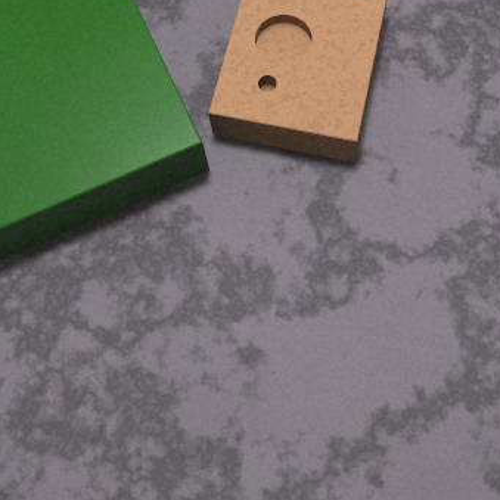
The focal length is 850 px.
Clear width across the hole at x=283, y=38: 3.0 centimeters
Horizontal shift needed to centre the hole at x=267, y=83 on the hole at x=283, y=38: 2.8 centimeters
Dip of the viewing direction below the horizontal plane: 72 deg
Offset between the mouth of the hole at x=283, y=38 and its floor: 0.8 centimeters
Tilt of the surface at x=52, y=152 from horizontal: 0 deg
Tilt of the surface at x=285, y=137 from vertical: 0 deg
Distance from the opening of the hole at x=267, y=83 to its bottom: 0.9 centimeters
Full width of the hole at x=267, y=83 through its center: 1.0 centimeters
